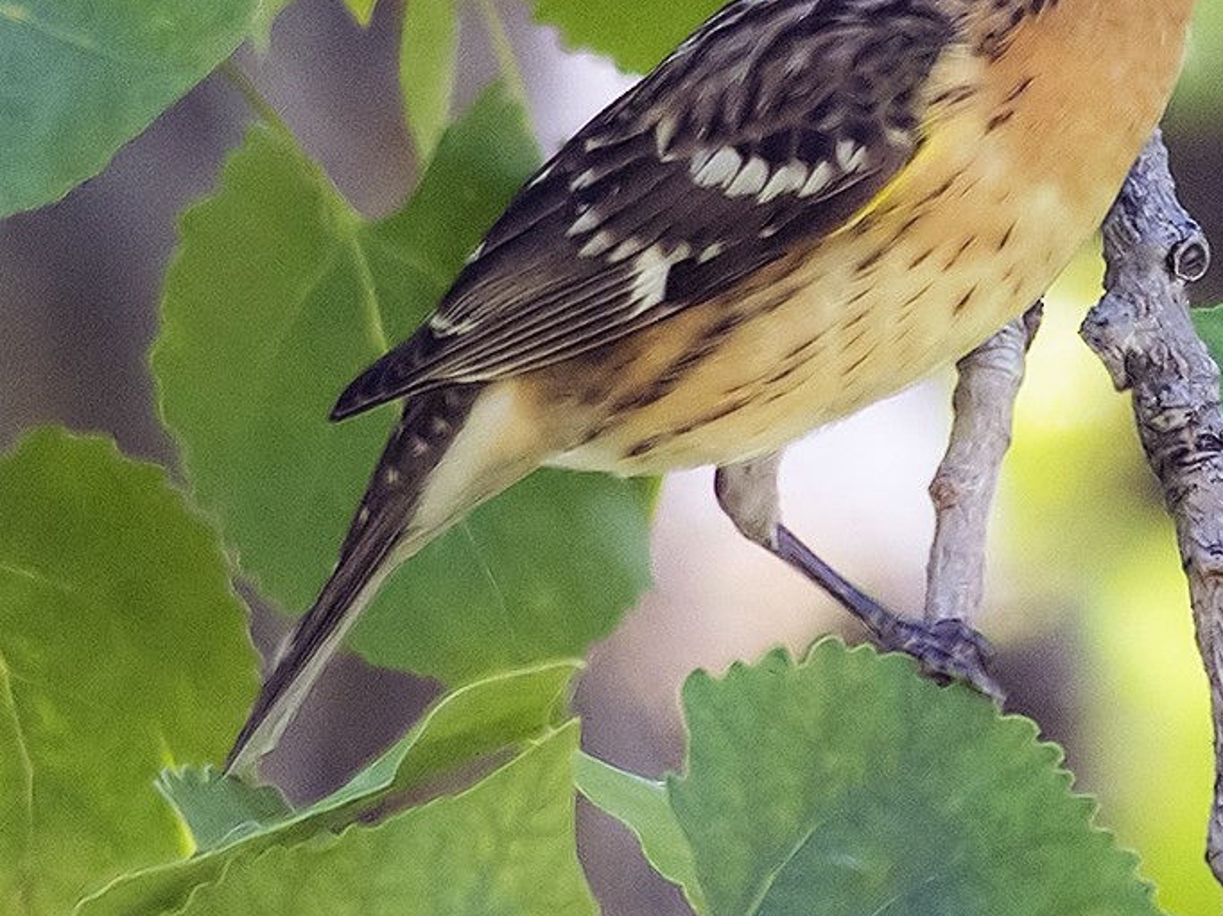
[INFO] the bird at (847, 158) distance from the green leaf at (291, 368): 69 mm
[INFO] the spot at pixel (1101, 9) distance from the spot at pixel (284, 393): 105 mm
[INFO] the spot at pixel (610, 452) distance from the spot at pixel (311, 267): 41 mm
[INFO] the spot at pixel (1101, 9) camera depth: 385 mm
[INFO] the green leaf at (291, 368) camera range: 379 mm
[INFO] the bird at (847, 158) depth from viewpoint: 378 mm
